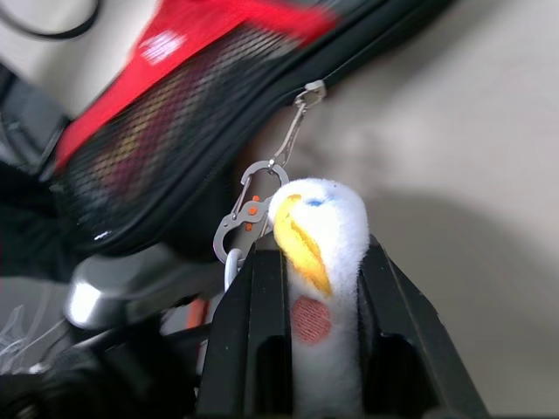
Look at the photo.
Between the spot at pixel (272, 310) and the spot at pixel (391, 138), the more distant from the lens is the spot at pixel (391, 138).
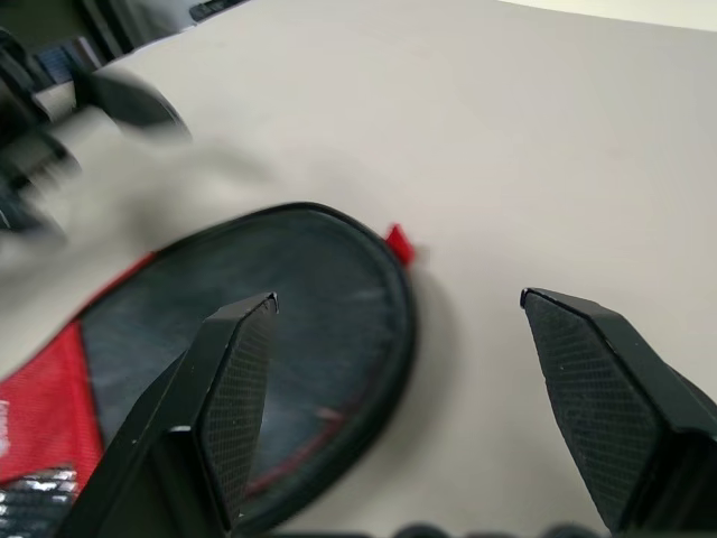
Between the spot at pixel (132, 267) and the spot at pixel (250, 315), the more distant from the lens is the spot at pixel (132, 267).
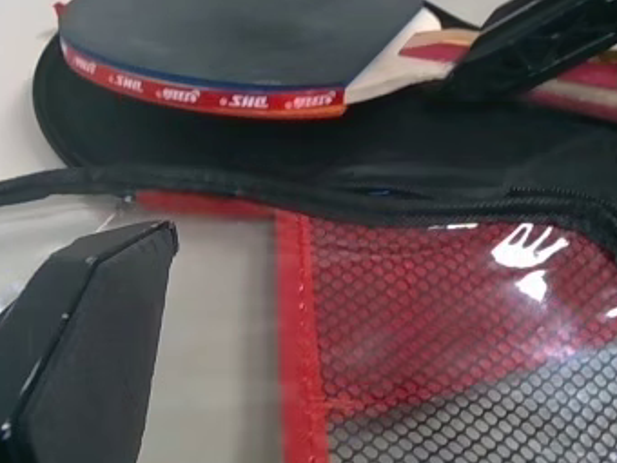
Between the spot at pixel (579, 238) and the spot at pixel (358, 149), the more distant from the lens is the spot at pixel (358, 149).
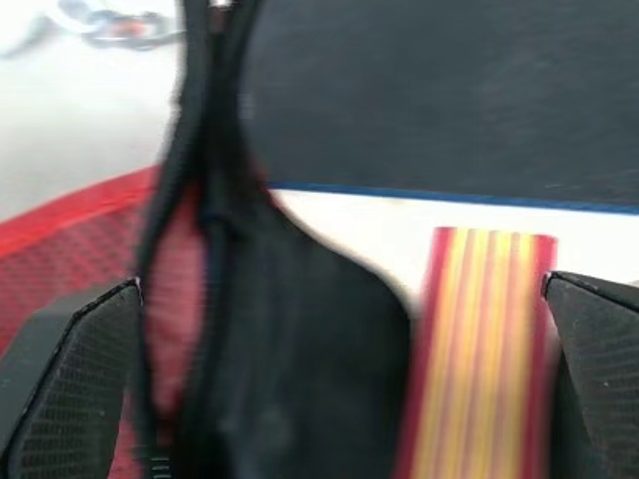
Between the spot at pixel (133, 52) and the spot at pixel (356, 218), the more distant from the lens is the spot at pixel (133, 52).
